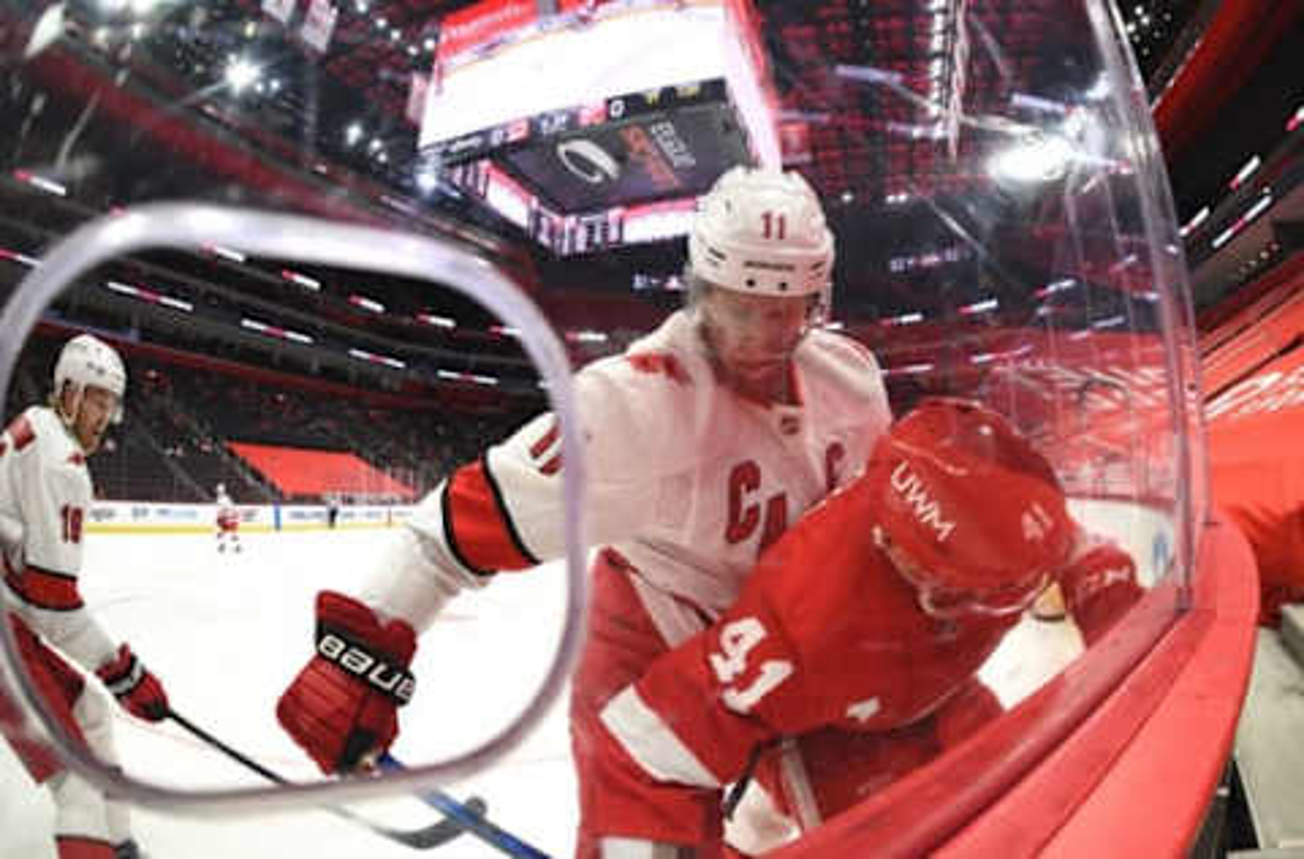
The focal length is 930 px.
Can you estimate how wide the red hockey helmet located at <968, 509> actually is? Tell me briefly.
roughly 0.24 m

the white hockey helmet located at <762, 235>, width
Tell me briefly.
About 0.22 m, judging by the image.

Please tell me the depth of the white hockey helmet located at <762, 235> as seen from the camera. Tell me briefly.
1.41 m or so.

